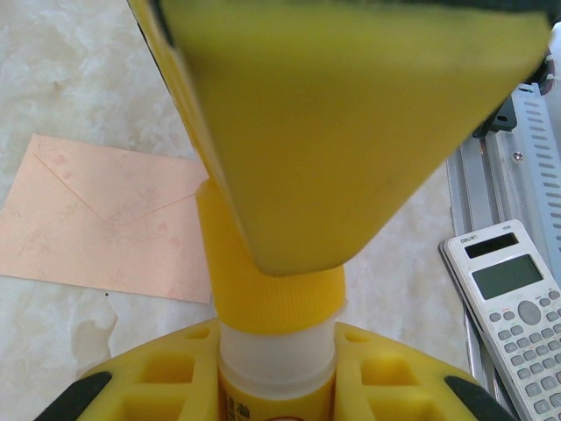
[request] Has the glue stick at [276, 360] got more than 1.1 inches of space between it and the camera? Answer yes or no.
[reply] yes
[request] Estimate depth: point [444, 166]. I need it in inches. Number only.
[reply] 12.8
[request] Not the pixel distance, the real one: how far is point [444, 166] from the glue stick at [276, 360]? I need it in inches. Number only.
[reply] 12.5
